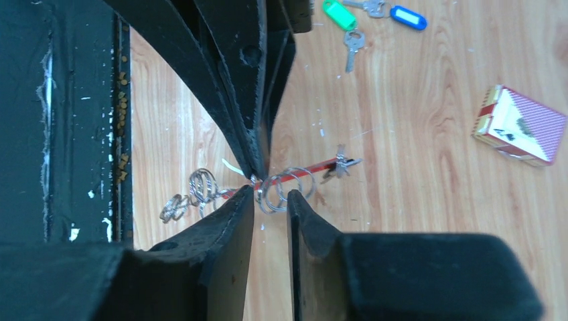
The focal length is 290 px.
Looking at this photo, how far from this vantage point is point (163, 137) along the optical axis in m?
0.32

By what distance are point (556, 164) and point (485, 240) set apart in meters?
0.45

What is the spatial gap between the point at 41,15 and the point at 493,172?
21.70 inches

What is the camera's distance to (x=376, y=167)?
33.4cm

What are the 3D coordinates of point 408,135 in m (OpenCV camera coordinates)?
(0.152, -0.028, 0.341)

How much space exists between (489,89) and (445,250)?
0.41 metres

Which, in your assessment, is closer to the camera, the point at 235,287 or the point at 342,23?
the point at 235,287

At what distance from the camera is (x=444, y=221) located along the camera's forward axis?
1.099ft

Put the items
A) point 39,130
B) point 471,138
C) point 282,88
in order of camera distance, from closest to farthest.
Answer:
point 282,88 < point 39,130 < point 471,138

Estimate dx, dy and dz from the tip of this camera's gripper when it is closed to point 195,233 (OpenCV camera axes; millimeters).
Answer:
(-20, 5, -61)

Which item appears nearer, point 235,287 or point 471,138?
point 235,287

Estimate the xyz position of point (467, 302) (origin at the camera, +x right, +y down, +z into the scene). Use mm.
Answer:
(19, 15, 29)

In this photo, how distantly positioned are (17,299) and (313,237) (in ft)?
0.21

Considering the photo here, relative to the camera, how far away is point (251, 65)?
10.8 cm

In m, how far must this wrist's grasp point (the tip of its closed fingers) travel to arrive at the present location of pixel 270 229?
0.18

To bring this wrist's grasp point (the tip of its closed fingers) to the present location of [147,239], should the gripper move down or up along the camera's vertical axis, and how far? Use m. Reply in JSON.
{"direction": "down", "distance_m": 0.068}

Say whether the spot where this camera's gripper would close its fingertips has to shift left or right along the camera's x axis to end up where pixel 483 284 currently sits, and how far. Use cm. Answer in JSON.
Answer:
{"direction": "right", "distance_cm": 2.7}

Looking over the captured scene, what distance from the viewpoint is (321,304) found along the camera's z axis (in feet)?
0.18

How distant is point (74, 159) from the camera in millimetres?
305

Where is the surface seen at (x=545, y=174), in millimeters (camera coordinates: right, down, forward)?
(326, 19, 351)

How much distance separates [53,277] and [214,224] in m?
0.07

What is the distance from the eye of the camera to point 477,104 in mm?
352

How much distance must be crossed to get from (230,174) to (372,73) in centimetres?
20.6

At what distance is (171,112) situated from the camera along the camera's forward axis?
319mm

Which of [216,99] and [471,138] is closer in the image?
[216,99]

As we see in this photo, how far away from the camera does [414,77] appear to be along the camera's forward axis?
0.35 metres

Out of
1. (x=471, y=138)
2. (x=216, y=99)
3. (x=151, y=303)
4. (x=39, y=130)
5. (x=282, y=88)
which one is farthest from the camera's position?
(x=471, y=138)
